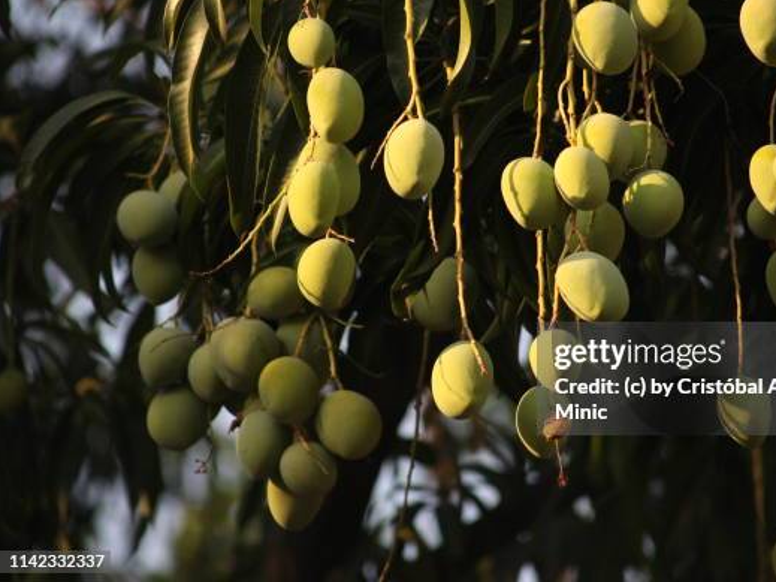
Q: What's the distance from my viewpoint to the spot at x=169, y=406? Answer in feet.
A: About 11.4 ft.
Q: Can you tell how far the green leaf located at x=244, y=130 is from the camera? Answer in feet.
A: About 10.5 ft.
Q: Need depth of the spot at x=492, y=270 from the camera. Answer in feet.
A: About 11.2 ft.
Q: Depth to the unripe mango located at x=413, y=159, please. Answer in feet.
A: About 9.2 ft.
